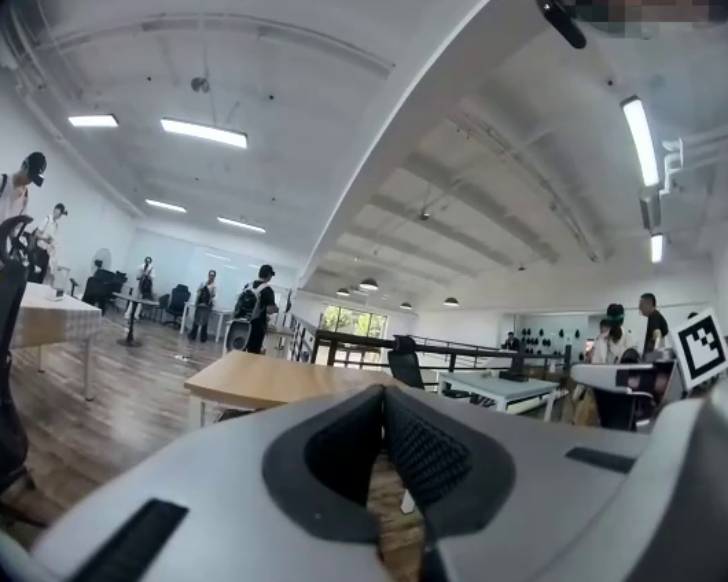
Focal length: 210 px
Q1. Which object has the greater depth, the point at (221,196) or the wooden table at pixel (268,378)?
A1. point at (221,196)

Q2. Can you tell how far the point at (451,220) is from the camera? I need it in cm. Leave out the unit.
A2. 439

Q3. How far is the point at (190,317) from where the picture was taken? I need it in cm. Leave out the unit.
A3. 453

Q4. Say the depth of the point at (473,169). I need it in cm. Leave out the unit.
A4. 268

